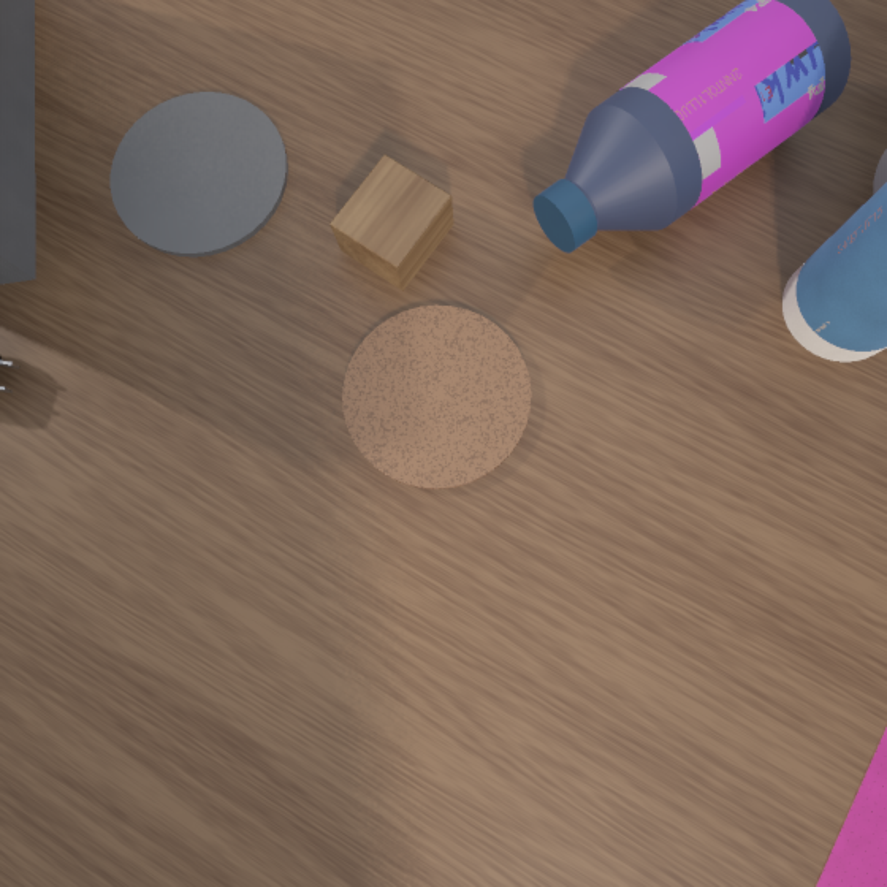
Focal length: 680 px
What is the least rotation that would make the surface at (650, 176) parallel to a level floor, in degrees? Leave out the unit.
48
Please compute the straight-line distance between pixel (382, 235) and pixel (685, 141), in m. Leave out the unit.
0.137
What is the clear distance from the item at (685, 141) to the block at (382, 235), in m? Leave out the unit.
0.039
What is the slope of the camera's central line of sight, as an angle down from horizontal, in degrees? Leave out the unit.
78
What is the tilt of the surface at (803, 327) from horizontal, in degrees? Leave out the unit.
89
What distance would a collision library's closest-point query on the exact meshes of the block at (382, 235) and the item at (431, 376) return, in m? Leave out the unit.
0.012
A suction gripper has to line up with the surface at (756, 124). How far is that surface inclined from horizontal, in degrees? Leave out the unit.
51
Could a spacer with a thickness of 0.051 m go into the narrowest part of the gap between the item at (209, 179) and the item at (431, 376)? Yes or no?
yes
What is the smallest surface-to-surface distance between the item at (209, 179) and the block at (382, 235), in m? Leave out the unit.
0.042
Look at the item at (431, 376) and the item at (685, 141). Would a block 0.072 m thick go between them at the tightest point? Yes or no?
no
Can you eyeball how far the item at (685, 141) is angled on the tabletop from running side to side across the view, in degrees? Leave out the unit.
37
